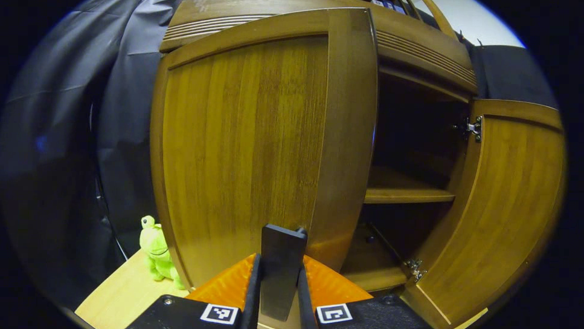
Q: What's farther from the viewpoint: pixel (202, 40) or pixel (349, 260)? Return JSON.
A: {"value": "pixel (349, 260)"}
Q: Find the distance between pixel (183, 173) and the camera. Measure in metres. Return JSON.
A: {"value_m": 0.205}
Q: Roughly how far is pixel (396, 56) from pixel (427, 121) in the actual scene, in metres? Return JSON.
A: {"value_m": 0.254}
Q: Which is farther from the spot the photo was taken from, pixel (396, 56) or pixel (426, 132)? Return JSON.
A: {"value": "pixel (426, 132)"}
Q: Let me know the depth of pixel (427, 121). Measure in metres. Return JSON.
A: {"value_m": 0.371}
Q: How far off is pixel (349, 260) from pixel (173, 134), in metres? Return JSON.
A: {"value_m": 0.512}
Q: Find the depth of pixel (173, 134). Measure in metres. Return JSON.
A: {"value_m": 0.201}
